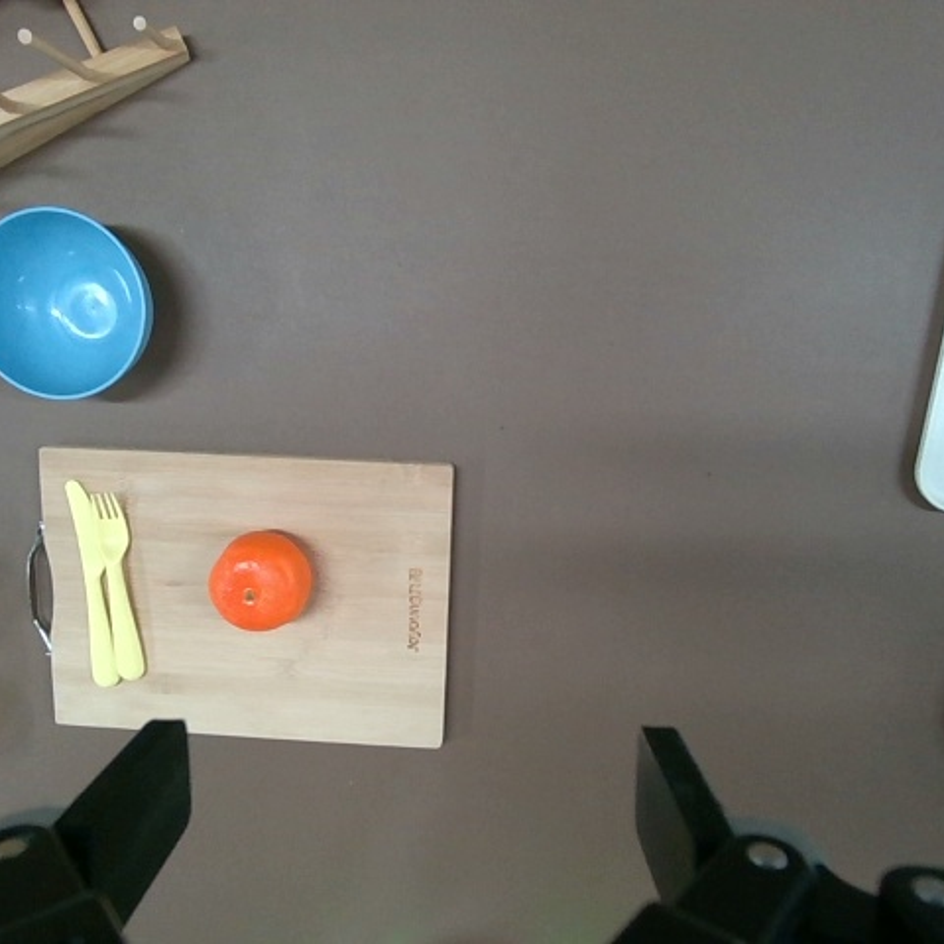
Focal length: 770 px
[request] How wide is the orange at column 262, row 575, for grasping purposes?
A) 7.4 centimetres
B) 20.8 centimetres
C) 34.8 centimetres
D) 12.4 centimetres
[reply] A)
